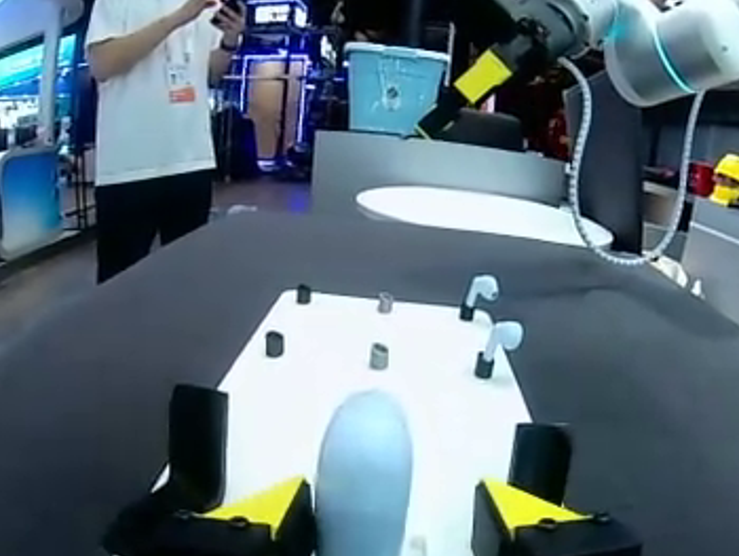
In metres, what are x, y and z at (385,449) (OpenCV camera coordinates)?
(0.003, 0.037, 0.091)

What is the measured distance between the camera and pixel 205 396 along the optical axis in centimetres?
13.2

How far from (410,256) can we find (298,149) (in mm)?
5261

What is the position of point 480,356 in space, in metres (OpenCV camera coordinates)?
(0.061, 0.043, 0.238)

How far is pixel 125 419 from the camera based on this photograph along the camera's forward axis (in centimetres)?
18.0

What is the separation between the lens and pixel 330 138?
54.09 inches

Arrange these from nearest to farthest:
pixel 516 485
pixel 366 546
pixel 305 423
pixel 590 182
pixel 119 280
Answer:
pixel 366 546, pixel 516 485, pixel 305 423, pixel 119 280, pixel 590 182

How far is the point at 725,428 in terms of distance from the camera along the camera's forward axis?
0.644 ft

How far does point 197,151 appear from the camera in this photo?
44.04 inches

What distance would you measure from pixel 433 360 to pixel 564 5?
384 mm

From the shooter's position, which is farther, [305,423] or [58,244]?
[58,244]

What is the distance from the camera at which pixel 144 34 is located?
84.6cm

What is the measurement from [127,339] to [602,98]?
45.14 inches

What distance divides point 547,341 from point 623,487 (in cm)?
15.9

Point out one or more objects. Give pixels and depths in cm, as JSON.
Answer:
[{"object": "white board", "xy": [425, 411], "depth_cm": 20.4}, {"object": "pale blue earbud case", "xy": [364, 478], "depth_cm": 8.7}]

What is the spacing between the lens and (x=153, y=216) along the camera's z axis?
3.583 feet

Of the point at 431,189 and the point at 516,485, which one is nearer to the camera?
the point at 516,485

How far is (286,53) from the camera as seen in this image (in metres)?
5.18
